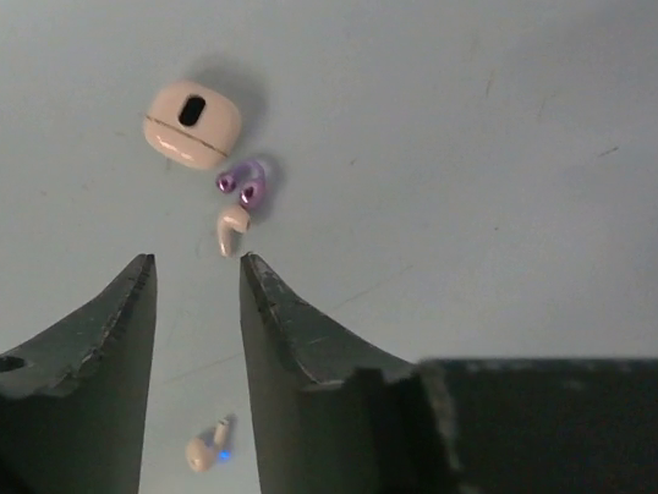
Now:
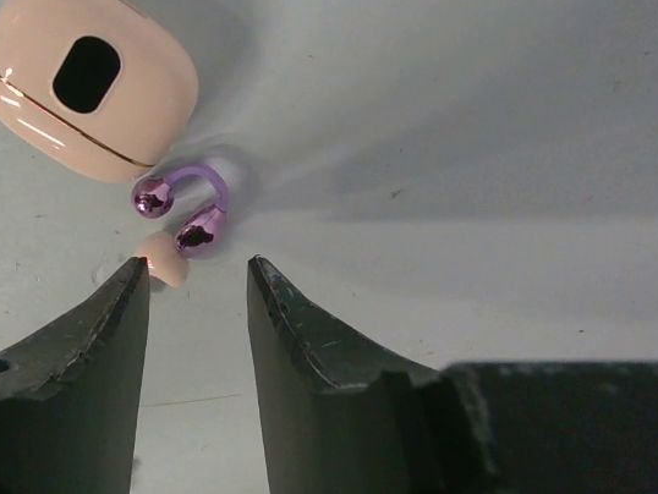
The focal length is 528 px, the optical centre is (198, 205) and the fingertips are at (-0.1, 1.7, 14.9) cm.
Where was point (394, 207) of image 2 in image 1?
[354, 170]
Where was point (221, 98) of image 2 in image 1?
[256, 130]
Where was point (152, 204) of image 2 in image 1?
[226, 185]
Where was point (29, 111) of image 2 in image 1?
[165, 134]
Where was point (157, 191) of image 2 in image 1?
[227, 177]
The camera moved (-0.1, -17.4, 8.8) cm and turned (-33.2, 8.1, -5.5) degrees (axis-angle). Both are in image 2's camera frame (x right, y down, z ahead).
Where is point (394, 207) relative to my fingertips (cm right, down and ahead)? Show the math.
In image 1: (354, 170)
Lens distortion: small
With the camera's turn undone = (354, 170) rotated by (33.2, -8.1, 5.5) degrees = (320, -167)
Shift in y = -167 - 207 = -374 px
Pixels from centre = -167 - 205 = -372 px
Depth = (focal length * move down - pixels from centre * move ahead) / shift = (528 * (-17.4) - (-372) * 8.8) / (-374) = (-9187.2 - (-3273.6)) / (-374) = -5913.6 / (-374) = 15.8 cm
Right of the camera = (x - centre x) * depth / focal length = (394 - 198) * 15.8 / 528 = 5.9 cm
Down from the camera = (y - centre y) * depth / focal length = (207 - 205) * 15.8 / 528 = 0.1 cm
From the fingertips = (right, down, depth) - fingertips = (5.9, 0.1, 15.8) - (-0.1, 1.7, 14.9) = (6.0, -1.6, 0.9) cm
Would the fingertips close on that exact spot? no
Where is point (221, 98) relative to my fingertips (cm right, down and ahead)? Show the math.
In image 1: (256, 130)
Lens distortion: small
With the camera's turn undone = (256, 130) rotated by (33.2, -8.1, 5.5) degrees = (212, -251)
Shift in y = -251 - 98 = -349 px
Pixels from centre = -251 - 205 = -456 px
Depth = (focal length * move down - pixels from centre * move ahead) / shift = (528 * (-17.4) - (-456) * 8.8) / (-349) = (-9187.2 - (-4012.8)) / (-349) = -5174.4 / (-349) = 14.8 cm
Right of the camera = (x - centre x) * depth / focal length = (221 - 198) * 14.8 / 528 = 0.6 cm
Down from the camera = (y - centre y) * depth / focal length = (98 - 205) * 14.8 / 528 = -3.0 cm
From the fingertips = (right, down, depth) - fingertips = (0.6, -3.0, 14.8) - (-0.1, 1.7, 14.9) = (0.7, -4.7, -0.1) cm
Would the fingertips close on that exact spot? no
